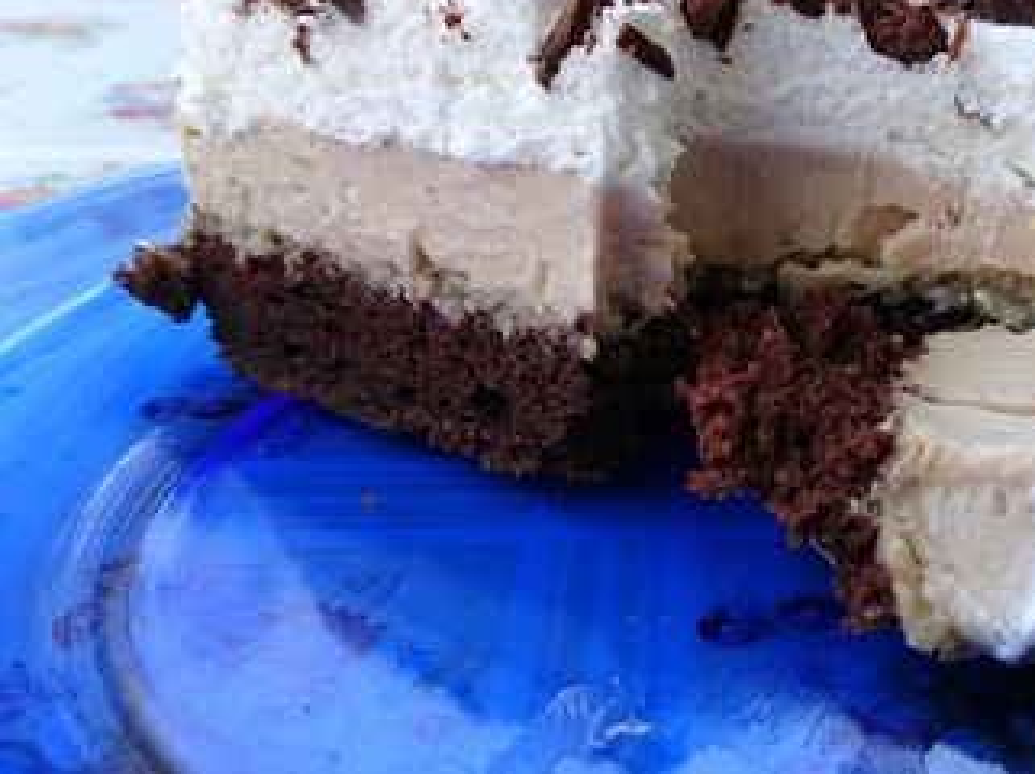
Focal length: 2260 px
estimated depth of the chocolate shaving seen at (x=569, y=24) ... 7.8 inches.
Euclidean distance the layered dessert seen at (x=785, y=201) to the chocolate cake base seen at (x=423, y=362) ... 1.5 inches.
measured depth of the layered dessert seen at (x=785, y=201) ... 8.6 inches.
